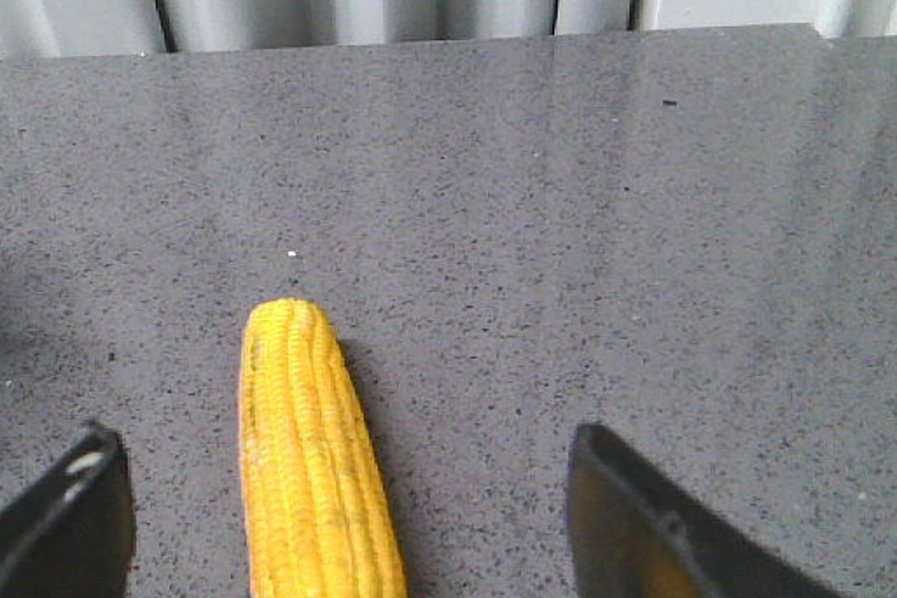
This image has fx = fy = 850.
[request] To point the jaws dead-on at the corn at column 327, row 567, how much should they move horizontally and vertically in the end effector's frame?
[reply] 0.005 meters left, 0.114 meters down.
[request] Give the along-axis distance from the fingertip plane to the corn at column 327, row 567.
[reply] 0.117 meters forward.
